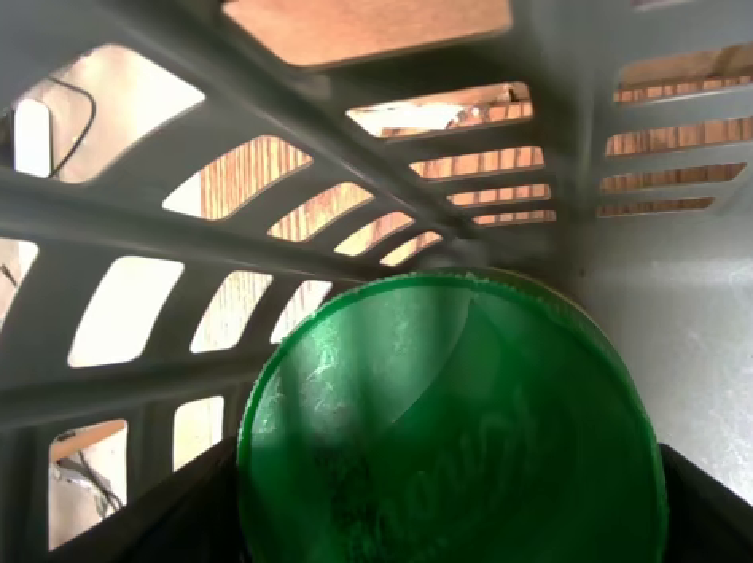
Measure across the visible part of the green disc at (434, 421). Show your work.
Actual span: about 6.3 cm
Opposite edges: (244, 421), (648, 421)
Span in the image = 648 - 244 = 404 px
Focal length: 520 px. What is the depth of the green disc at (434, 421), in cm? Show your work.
Depth = focal length * actual span / span in the image = 520 * 6.3 / 404 = 8.1 cm
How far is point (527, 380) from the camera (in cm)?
7.9
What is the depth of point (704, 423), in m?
0.16
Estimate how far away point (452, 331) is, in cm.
8.0
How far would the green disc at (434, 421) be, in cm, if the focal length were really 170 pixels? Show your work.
Depth = focal length * actual span / span in the image = 170 * 6.3 / 404 = 2.7 cm
